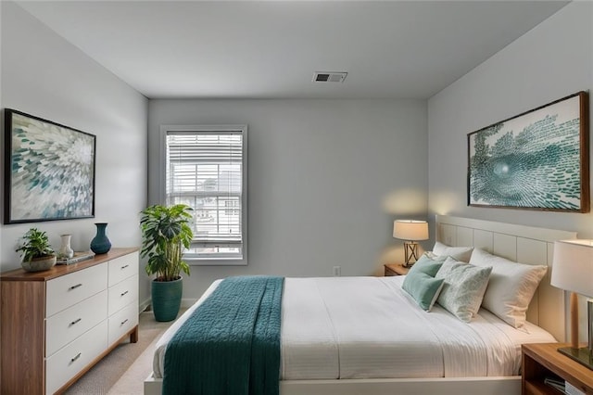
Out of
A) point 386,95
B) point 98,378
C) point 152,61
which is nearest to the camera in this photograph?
point 98,378

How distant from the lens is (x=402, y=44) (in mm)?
2521

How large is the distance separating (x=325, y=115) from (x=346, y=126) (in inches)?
12.4

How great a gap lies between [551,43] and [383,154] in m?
2.04

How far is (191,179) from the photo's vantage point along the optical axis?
3.95 meters

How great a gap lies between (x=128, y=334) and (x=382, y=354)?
242 centimetres

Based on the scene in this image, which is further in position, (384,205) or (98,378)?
(384,205)

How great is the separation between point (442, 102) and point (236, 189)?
2.74 metres

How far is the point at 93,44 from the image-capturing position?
99.6 inches

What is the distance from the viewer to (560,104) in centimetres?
197

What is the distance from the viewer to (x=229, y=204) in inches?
155

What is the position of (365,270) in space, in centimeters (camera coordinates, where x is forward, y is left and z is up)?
(395, -91, -95)

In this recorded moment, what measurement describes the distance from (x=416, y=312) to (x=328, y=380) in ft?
2.76

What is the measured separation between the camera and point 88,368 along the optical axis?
2287mm

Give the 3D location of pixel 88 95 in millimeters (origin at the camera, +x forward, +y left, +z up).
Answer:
(2775, 1916, 943)

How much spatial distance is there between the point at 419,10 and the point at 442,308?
2.10m

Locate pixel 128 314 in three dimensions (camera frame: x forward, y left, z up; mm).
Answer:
(2844, 1587, -1106)

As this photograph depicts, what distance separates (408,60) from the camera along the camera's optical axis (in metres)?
2.82

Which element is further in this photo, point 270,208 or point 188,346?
point 270,208

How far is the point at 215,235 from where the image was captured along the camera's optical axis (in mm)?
3934

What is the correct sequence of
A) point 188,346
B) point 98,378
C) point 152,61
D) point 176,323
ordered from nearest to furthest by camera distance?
point 188,346, point 176,323, point 98,378, point 152,61

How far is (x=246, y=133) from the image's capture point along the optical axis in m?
3.88

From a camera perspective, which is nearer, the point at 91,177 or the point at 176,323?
the point at 176,323
